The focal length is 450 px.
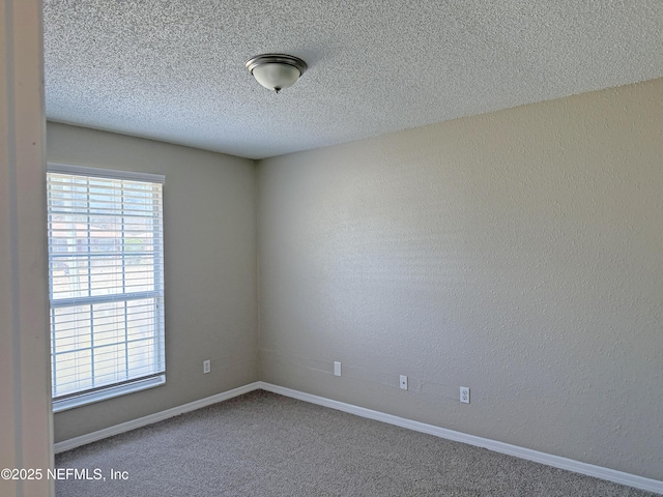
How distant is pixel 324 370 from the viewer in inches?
164

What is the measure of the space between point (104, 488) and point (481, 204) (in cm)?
310

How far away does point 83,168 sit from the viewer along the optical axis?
11.0ft

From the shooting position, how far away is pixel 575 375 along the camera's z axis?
2838 millimetres

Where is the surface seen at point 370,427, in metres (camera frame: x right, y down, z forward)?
(0.31, 1.44, 3.61)

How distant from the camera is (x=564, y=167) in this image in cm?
288

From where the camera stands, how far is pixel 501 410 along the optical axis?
314 centimetres

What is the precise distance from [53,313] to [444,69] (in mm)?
3082

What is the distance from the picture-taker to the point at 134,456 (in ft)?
10.4

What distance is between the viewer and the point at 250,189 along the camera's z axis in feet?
15.3

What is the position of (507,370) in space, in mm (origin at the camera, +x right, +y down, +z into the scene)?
(1220, 846, 3105)

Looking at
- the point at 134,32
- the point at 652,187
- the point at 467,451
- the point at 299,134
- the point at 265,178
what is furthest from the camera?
the point at 265,178

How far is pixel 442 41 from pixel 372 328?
7.93 ft

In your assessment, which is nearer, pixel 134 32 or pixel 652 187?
pixel 134 32

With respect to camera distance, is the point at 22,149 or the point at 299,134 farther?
the point at 299,134

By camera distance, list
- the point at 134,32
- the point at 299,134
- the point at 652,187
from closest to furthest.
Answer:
the point at 134,32, the point at 652,187, the point at 299,134

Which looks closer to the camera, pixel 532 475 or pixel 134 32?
pixel 134 32

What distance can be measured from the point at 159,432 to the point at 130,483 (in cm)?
78

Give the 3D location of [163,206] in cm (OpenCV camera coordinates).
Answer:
(-147, -37, 391)

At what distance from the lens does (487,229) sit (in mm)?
3199

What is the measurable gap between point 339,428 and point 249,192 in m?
2.47

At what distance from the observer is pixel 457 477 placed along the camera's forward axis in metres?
2.79

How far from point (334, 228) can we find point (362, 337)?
101 cm
